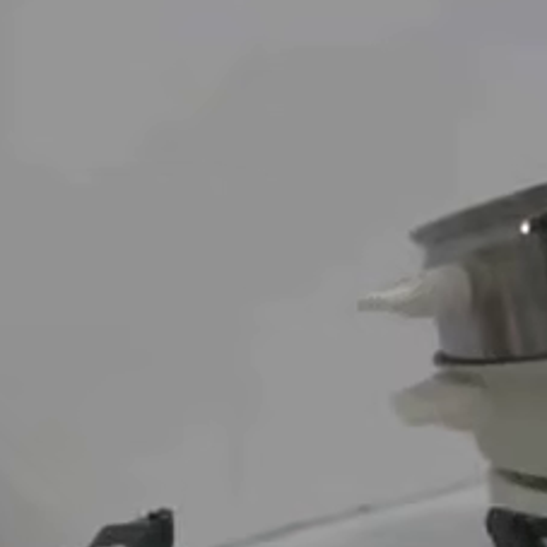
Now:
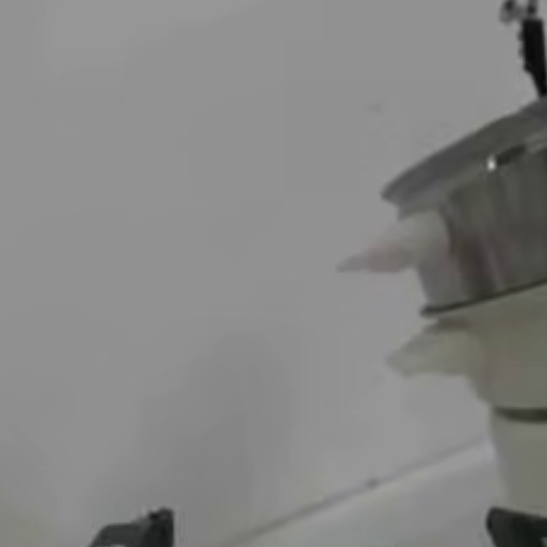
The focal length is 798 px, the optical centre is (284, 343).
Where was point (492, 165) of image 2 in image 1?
[526, 228]
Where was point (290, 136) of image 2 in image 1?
[329, 153]
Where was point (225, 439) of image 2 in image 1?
[225, 446]
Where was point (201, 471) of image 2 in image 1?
[197, 474]
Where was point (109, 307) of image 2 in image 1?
[128, 300]
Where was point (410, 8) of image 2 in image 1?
[467, 41]
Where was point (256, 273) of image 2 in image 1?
[278, 286]
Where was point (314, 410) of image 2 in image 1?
[317, 429]
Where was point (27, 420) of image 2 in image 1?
[32, 401]
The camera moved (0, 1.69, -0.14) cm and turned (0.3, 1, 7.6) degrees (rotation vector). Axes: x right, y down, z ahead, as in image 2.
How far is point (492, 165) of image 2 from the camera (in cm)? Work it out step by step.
Same point in image 1: (526, 228)
Lens distortion: small
Corrected for the turn = (526, 228) rotated by (-0.3, -1, -7.6) degrees = (494, 203)
Shift in y = 203 - 165 = 38 px
Pixels from centre = 203 - 343 = -140 px
Depth = (focal length · move down - pixels from centre · move ahead) / shift = (798 · 1.69 - (-140) · (-0.14)) / 38 = (1348.62 - 19.6) / 38 = 1329.02 / 38 = 35.0 cm
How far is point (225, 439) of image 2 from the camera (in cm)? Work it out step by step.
Same point in image 1: (225, 446)
Lens distortion: small
Corrected for the turn = (225, 446) rotated by (-0.3, -1, -7.6) degrees = (225, 458)
Shift in y = 458 - 439 = 19 px
Pixels from centre = 458 - 343 = 115 px
Depth = (focal length · move down - pixels from centre · move ahead) / shift = (798 · 1.69 - 115 · (-0.14)) / 19 = (1348.62 - (-16.1)) / 19 = 1364.72 / 19 = 71.8 cm
